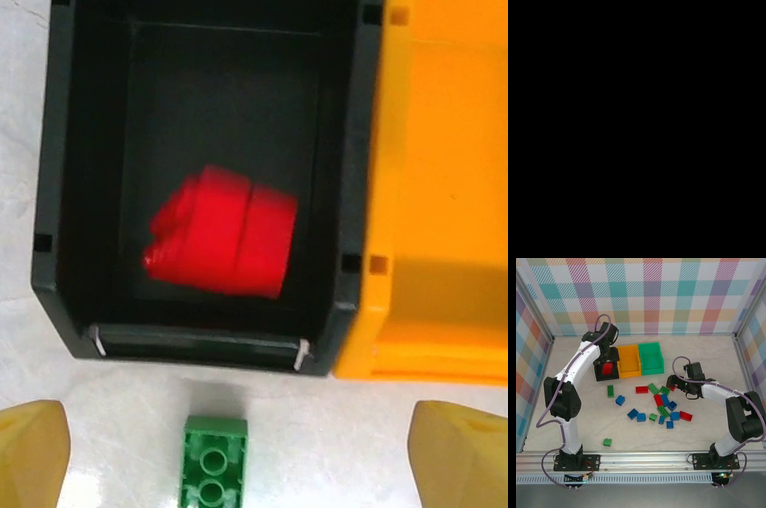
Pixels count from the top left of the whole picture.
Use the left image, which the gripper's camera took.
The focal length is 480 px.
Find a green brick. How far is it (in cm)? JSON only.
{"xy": [214, 478], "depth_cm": 23.6}
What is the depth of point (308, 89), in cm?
24.5
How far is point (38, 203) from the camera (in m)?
0.174
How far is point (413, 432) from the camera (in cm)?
9.1
